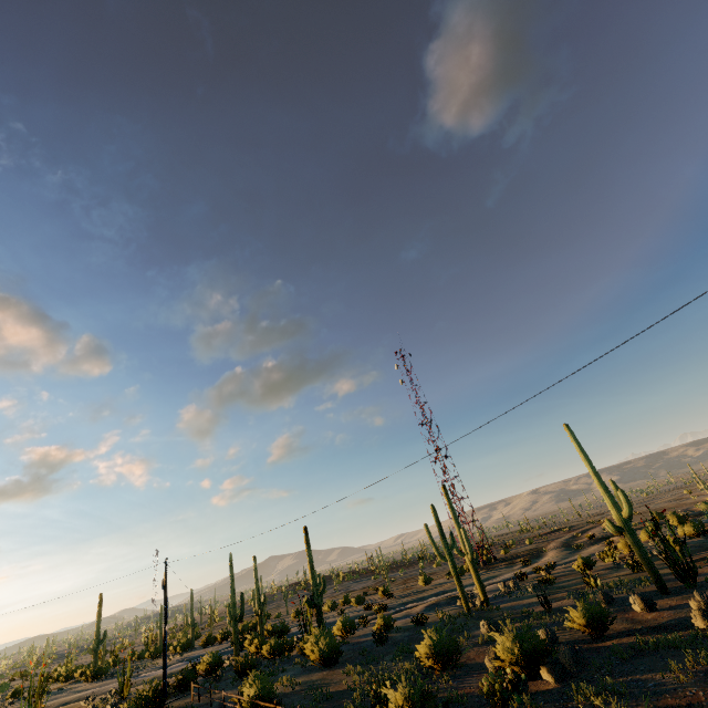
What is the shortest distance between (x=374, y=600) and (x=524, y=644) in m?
60.4

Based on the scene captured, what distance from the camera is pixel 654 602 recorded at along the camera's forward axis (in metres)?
18.1

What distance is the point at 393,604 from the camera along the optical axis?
157 ft

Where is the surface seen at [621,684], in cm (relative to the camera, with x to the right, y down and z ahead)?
(815, 1008, 1080)

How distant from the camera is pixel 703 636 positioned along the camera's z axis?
13.3m

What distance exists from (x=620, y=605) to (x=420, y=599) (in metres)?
33.3

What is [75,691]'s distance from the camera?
43938 millimetres

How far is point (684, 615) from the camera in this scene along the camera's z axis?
1636cm

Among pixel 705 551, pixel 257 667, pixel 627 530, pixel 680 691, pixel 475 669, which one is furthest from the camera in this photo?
pixel 705 551

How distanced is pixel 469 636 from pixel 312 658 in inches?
415

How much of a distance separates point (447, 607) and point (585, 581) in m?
13.0

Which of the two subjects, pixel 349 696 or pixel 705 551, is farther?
pixel 705 551

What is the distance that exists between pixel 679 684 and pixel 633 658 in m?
3.42

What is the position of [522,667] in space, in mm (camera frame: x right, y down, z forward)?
(6564, 12202, 13773)

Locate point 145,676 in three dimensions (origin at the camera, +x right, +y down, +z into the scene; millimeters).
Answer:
(-23839, 36865, 40469)

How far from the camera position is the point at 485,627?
70.7 ft

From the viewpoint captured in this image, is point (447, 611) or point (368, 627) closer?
point (447, 611)

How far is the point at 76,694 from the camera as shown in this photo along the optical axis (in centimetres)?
4272

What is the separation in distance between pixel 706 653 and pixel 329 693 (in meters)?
15.8

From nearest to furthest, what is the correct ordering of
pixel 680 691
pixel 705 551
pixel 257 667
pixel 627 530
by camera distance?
pixel 680 691
pixel 627 530
pixel 257 667
pixel 705 551

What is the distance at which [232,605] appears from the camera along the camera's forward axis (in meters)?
33.8

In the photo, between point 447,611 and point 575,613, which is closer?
point 575,613

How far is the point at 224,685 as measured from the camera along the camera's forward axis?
85.0 ft
